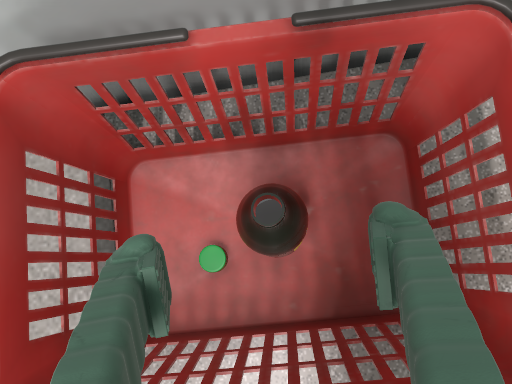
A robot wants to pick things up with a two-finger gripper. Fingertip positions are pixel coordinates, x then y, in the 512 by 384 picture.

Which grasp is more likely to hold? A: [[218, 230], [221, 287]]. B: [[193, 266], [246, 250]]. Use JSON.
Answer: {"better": "A", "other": "blocked"}

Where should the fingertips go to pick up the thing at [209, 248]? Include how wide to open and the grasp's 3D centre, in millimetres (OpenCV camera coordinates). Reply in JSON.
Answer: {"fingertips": [[198, 241], [228, 278]], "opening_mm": 57, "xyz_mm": [-51, 82, 558]}

